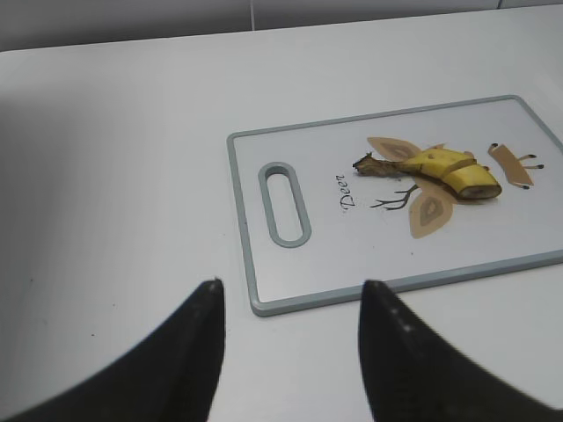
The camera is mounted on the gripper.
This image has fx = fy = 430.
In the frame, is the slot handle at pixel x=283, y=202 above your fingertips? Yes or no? Yes
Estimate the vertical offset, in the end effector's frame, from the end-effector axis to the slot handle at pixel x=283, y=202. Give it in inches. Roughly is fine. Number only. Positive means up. -3
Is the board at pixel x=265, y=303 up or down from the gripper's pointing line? down
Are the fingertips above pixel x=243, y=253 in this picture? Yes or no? No
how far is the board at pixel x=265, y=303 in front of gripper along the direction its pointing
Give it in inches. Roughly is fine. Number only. 8
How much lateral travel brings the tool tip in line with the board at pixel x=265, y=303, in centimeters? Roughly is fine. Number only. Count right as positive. -2
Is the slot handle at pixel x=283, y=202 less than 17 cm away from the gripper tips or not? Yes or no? No
